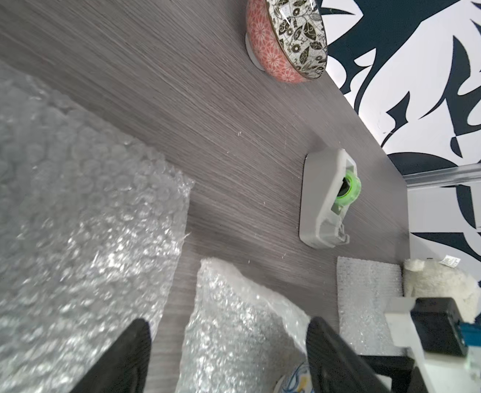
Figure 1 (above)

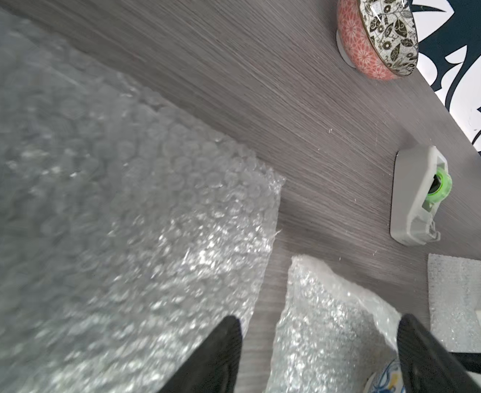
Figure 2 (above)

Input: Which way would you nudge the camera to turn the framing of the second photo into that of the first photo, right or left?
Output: Right.
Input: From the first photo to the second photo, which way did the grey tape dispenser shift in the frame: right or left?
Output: Right.
